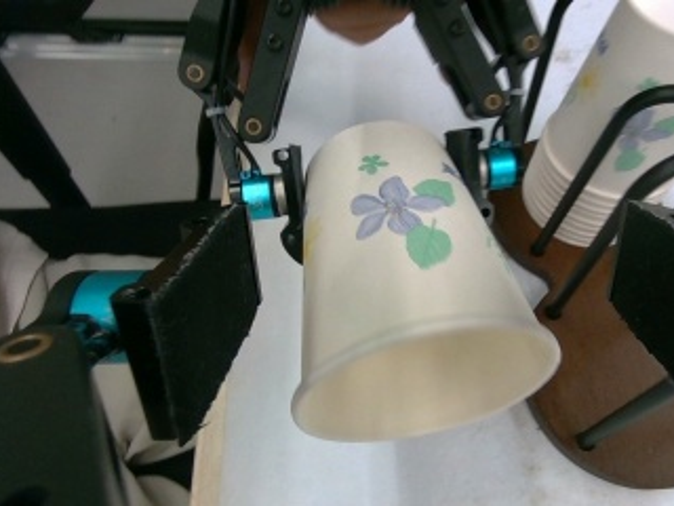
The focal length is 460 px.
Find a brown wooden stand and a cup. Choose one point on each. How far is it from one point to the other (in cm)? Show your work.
Brown wooden stand: pixel (662, 454), depth: about 20.3 cm
Cup: pixel (392, 247), depth: about 10.3 cm
Gap across the image: about 15.1 cm
Depth gap = 20.3 - 10.3 = 10.0 cm
Distance = sqrt(gap across the image^2 + depth gap^2) = sqrt(15.1^2 + 10.0^2) = 18.1 cm
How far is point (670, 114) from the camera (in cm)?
18.7
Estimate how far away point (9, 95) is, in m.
0.44
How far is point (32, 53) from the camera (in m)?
1.35
